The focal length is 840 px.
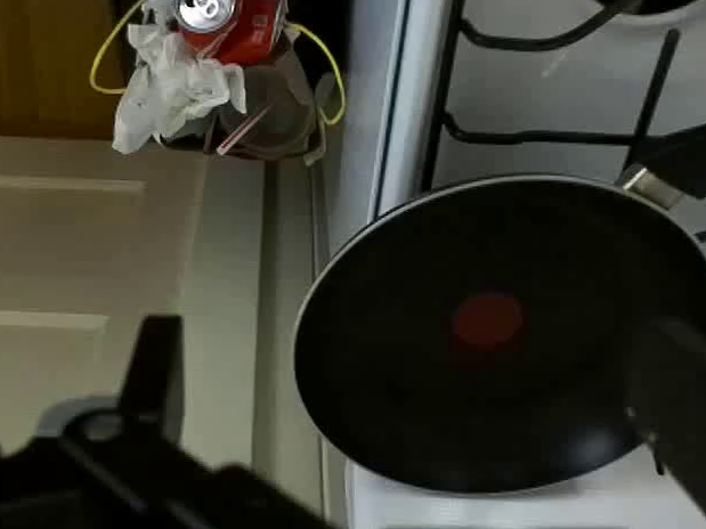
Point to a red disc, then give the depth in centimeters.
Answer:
(487, 322), 58.6 centimeters

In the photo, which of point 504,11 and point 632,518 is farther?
point 632,518

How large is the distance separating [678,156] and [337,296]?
20.5 centimetres

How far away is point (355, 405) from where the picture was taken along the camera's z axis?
58.8cm

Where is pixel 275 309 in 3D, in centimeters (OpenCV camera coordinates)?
(-8.8, 5.0, 93.4)

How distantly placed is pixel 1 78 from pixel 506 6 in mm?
1217

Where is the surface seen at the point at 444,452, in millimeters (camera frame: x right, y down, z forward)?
(65, 137, 627)

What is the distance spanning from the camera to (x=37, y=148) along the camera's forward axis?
1544 mm

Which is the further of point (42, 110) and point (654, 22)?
point (42, 110)

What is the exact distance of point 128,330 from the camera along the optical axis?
3.766 feet

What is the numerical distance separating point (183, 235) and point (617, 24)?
950 mm

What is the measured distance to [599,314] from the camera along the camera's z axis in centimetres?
58.1

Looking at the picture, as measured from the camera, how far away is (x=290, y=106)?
0.802 m

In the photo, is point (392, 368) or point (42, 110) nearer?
point (392, 368)

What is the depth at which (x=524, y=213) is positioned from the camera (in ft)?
1.668

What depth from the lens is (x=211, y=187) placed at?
113.3 cm

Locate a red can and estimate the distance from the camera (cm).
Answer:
[252, 11], 72.7 cm

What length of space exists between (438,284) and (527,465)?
0.178 meters

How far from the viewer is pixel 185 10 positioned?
693 millimetres

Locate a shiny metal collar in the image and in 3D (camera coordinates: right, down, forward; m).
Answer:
[649, 186], at (0.160, -0.043, 0.482)
